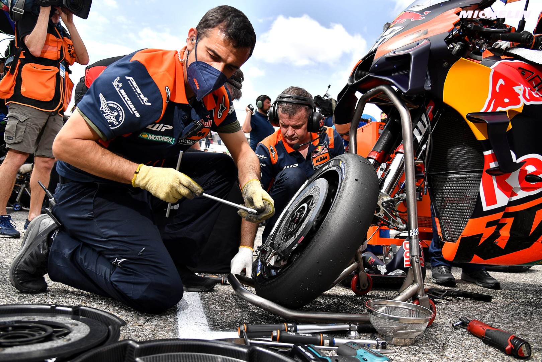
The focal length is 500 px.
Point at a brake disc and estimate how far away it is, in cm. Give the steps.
Pixel: (296, 224)
Opposite edges: (268, 265), (325, 179)
Apparent size = √((325 − 268)² + (265 − 179)²) = 103 px
Real size ≈ 32.0 cm
Depth = focal length × real size / apparent size = 500 × 32.0 / 103 = 155.3 cm
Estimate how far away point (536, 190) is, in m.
1.533
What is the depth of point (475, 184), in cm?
159.2
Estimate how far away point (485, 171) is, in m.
1.535
